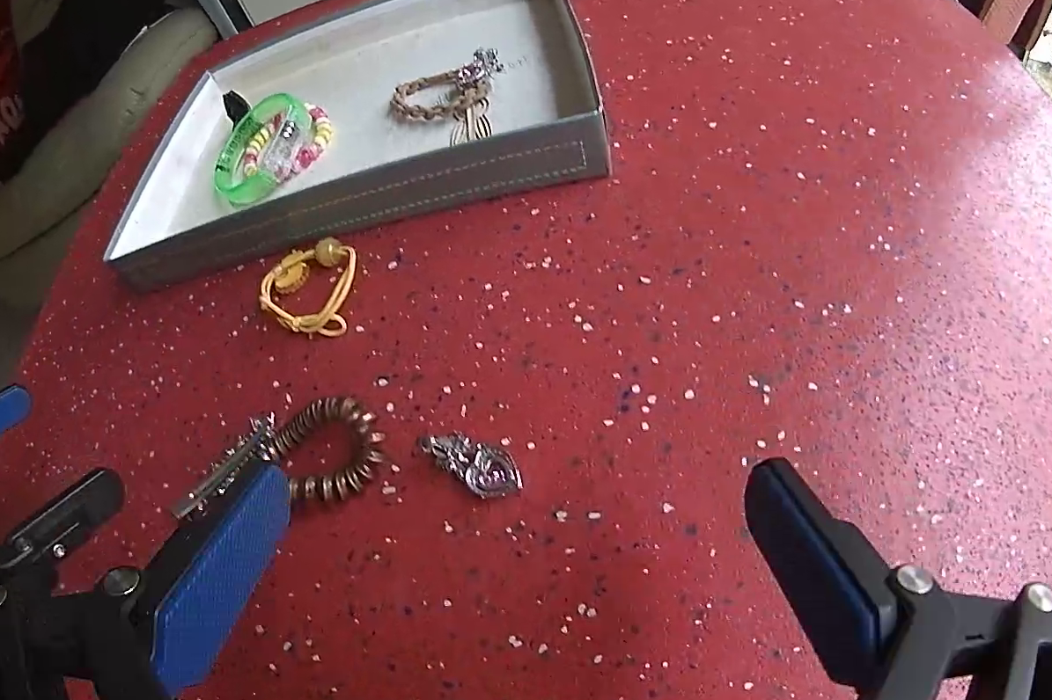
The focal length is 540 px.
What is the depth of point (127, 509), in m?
0.202
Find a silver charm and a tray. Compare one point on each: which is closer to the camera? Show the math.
Silver charm: pixel (488, 470), depth: about 17.4 cm
Tray: pixel (386, 169), depth: about 22.2 cm
Depths: 17.4 < 22.2
Closer to the camera: silver charm
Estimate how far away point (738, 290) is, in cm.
19.2
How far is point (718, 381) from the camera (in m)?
0.176
